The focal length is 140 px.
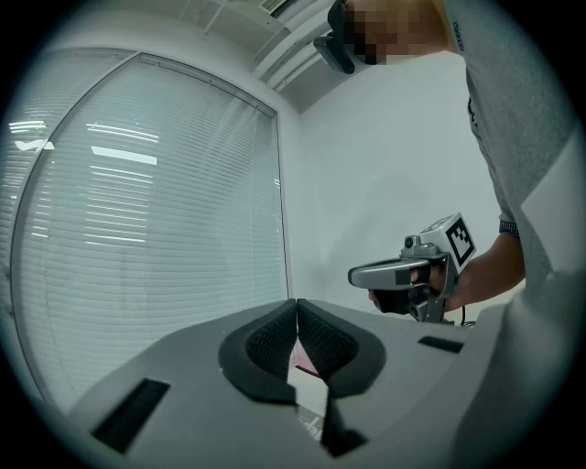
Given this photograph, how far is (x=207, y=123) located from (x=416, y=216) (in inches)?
41.38

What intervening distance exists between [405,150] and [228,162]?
0.814 metres

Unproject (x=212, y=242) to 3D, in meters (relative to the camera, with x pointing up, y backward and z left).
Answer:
(-0.028, -0.439, 0.280)

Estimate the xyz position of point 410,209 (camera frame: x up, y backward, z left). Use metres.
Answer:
(0.108, -0.489, -0.505)

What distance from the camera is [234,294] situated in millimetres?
446

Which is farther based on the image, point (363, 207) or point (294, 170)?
point (294, 170)

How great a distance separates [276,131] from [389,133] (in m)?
0.665

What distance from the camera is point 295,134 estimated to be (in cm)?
87.3

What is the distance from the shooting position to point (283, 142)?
776mm

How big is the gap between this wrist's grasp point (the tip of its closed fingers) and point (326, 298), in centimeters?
70.2

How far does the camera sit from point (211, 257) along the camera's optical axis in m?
0.425

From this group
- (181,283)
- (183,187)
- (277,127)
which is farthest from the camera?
(277,127)

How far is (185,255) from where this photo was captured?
1.204 ft

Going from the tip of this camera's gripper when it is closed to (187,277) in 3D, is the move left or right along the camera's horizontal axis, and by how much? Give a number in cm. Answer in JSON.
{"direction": "left", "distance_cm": 33.6}

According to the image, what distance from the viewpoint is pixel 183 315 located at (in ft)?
1.023

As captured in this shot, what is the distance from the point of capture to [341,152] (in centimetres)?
70.8

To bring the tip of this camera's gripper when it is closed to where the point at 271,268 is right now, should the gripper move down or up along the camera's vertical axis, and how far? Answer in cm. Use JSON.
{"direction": "down", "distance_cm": 9.5}

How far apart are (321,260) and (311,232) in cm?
17.2

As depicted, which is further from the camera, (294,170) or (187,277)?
(294,170)

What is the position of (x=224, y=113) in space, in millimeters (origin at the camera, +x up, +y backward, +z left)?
(666, -566, 378)

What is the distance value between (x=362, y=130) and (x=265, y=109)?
2.063 ft

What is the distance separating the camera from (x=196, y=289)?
363 millimetres

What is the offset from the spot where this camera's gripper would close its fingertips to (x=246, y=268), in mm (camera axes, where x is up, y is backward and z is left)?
(-79, -394, 187)

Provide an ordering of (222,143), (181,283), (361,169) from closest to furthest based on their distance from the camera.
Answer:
1. (181,283)
2. (222,143)
3. (361,169)

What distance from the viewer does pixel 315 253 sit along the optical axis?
2.472 ft

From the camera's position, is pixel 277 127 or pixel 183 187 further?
pixel 277 127

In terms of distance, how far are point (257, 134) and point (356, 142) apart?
1.845ft
